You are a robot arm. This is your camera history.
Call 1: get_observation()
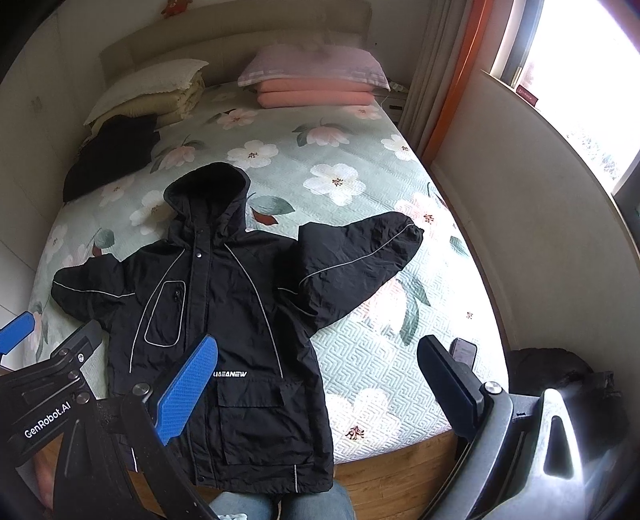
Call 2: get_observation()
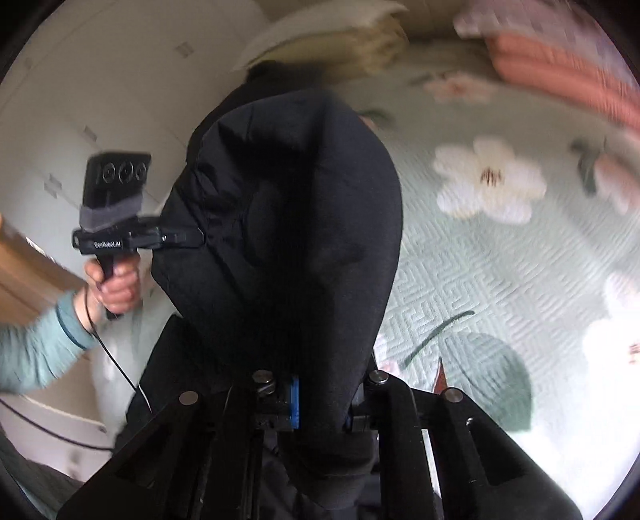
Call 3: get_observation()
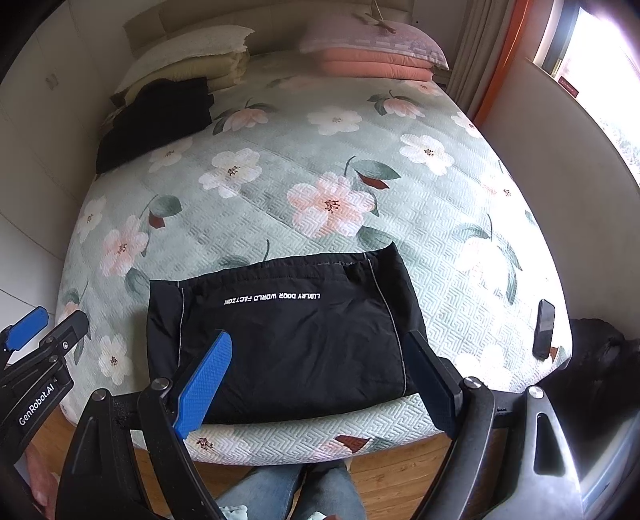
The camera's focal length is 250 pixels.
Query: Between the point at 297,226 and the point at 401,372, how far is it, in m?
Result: roughly 0.397 meters
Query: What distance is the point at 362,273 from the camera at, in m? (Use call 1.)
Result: roughly 0.570 meters
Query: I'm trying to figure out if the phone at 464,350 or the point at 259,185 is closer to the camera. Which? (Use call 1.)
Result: the phone at 464,350
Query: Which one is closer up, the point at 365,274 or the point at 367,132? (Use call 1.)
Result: the point at 365,274
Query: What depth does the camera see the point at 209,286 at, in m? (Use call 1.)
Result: roughly 0.543 meters
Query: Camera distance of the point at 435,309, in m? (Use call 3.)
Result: roughly 0.506 meters
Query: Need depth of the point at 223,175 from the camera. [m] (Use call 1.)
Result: roughly 0.665 meters
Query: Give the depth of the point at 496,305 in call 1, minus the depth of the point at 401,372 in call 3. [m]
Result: 0.823 meters
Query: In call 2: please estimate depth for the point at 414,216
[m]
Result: roughly 0.268 meters
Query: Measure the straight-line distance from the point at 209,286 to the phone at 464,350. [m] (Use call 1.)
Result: roughly 0.640 meters
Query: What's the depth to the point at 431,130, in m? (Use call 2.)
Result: roughly 0.337 meters
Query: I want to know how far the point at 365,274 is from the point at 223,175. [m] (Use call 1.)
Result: roughly 0.500 meters
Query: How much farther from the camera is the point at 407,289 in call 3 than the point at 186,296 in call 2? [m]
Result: 0.223 meters
